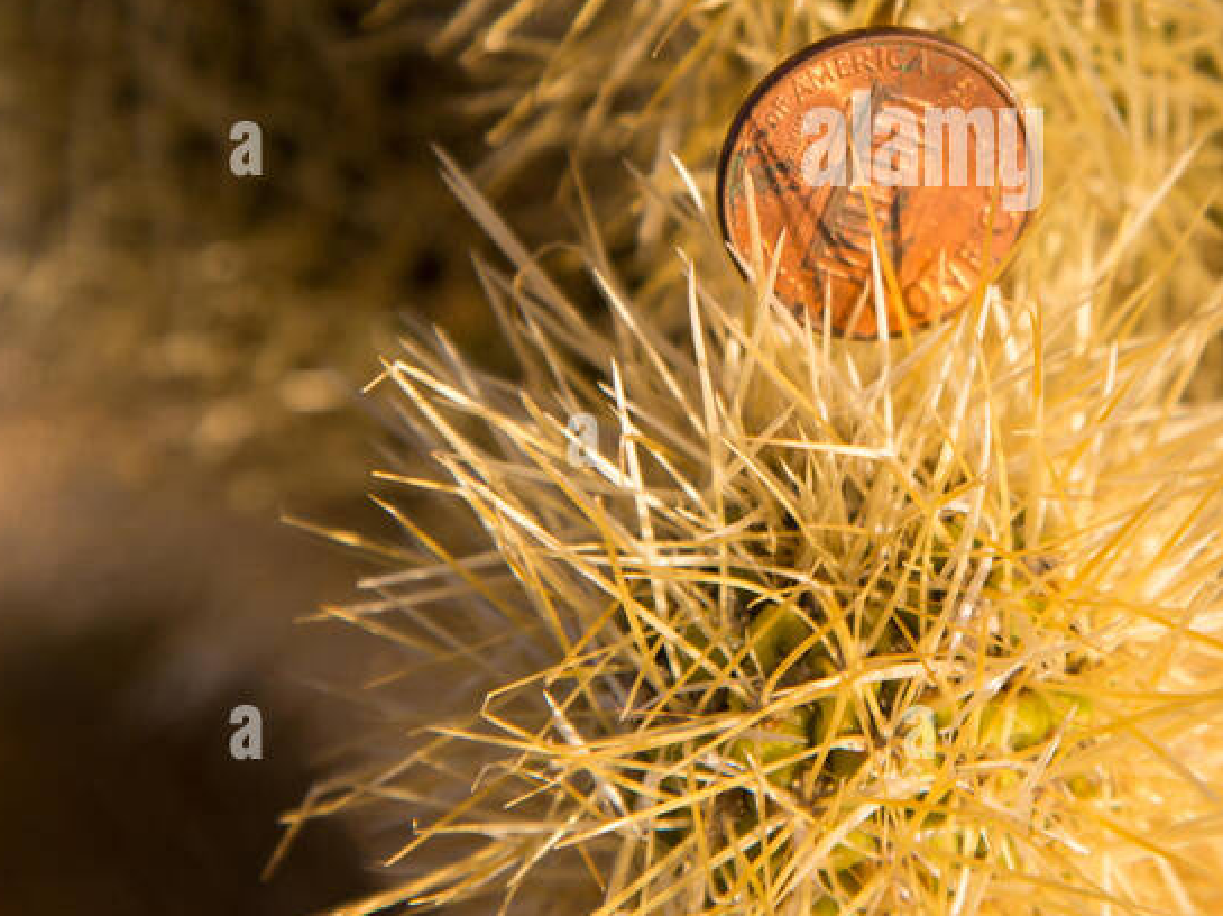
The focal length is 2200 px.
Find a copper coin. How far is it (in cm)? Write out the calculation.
Location: (878, 178)
Edge pixels: (725, 234), (1040, 117)
Apparent span = sqrt((1040 - 725)^2 + (234 - 117)^2) = 336 px
Physical span: about 1.9 cm
Distance = focal length * physical span / apparent span = 2200 * 1.9 / 336 = 12.4 cm
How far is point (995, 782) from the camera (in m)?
0.11
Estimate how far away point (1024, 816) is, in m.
0.11
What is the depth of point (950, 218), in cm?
12.6
